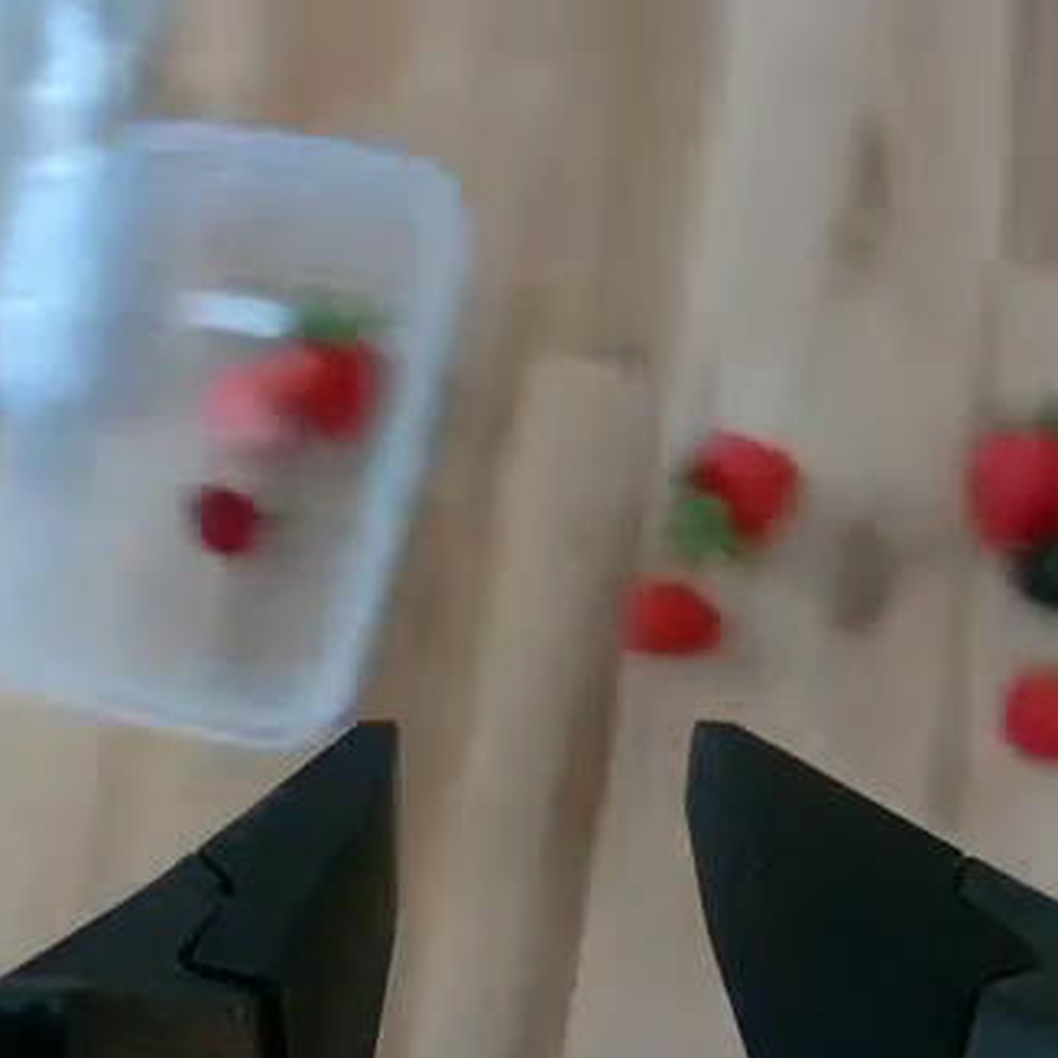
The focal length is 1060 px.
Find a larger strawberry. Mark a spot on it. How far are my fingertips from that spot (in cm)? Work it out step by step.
Where the fingertips would meet: pixel (566, 776), depth ≈ 11.0 cm
Larger strawberry: pixel (1027, 459), depth ≈ 28.5 cm
Ahead = object depth - fingertip depth = 28.5 - 11.0 = 17.5 cm
Right of the fingertips ≈ 14.2 cm
Down from the fingertips ≈ -5.6 cm
Total distance = √(ahead² + right² + down²) = √(17.5² + 14.2² + (-5.6)²) = 23.2 cm
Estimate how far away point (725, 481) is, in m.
0.307
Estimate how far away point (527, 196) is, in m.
0.349
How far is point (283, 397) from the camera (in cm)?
32.9
